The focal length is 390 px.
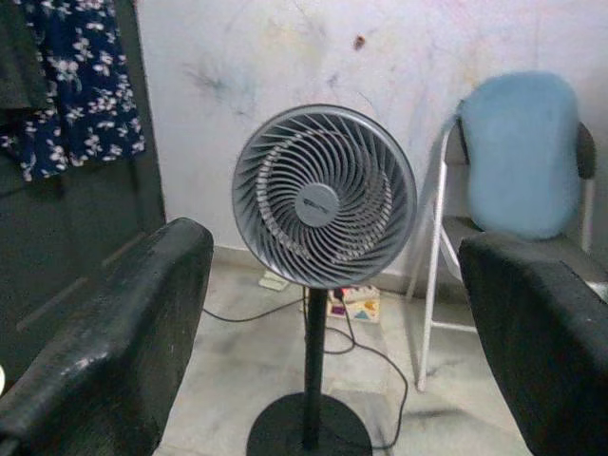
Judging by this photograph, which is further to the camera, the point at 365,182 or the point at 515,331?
the point at 365,182

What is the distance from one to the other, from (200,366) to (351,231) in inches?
29.34

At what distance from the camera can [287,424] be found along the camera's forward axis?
0.91m

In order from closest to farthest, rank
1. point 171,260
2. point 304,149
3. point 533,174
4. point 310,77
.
point 171,260
point 304,149
point 533,174
point 310,77

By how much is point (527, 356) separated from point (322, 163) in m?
0.46

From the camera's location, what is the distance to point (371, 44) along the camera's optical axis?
1.11 meters

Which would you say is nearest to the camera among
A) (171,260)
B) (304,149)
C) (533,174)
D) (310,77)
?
(171,260)

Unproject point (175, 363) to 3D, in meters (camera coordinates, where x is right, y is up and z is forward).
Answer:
(-0.026, -0.028, 0.076)

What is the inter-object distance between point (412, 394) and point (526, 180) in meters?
0.64

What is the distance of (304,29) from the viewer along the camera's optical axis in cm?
113.6

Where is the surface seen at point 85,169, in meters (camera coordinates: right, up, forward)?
(-0.637, 0.159, 1.113)

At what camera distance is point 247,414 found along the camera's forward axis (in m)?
0.94

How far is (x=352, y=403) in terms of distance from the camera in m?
0.98

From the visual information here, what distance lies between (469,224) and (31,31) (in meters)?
1.19

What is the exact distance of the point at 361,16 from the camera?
42.74 inches

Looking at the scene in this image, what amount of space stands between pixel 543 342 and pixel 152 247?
2.90 inches

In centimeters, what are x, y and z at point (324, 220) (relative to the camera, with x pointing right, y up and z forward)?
(2.7, 0.4, 52.4)

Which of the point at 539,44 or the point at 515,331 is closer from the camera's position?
the point at 515,331

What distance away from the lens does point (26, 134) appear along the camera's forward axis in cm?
87.7

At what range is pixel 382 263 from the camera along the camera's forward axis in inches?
20.84

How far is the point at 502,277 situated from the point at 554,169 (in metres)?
1.09

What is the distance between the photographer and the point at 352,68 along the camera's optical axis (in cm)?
115.0
